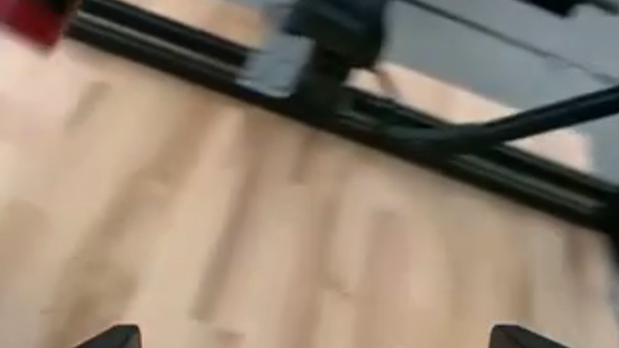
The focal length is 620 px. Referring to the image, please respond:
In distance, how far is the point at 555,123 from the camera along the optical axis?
626 mm

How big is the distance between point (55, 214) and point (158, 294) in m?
0.11

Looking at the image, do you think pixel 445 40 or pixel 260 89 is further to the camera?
pixel 445 40

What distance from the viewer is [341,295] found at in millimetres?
529

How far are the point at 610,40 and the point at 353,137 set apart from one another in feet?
9.47

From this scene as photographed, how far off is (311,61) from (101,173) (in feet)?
0.83

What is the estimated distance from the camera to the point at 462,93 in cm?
80.7

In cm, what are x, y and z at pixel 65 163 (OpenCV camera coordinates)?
(-21.8, -0.9, 53.7)

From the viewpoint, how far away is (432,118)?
0.72m

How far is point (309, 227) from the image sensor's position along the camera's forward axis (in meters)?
0.57

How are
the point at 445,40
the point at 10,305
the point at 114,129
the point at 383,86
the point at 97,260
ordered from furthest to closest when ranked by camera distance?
1. the point at 445,40
2. the point at 383,86
3. the point at 114,129
4. the point at 97,260
5. the point at 10,305

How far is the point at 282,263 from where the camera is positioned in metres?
0.54

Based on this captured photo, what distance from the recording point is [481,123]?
0.66 m

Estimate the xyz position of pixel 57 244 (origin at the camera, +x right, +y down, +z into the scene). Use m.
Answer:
(-0.202, 0.057, 0.476)

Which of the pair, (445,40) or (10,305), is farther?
(445,40)

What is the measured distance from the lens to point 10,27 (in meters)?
0.19

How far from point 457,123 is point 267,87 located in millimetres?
218

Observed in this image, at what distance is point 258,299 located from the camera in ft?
1.64

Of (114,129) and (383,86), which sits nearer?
(114,129)

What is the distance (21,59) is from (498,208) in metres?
0.52

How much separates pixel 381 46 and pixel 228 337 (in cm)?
32.1

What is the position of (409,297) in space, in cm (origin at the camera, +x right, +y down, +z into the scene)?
(8.9, 11.2, 55.2)

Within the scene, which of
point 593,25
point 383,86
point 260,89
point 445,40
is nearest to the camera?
point 260,89
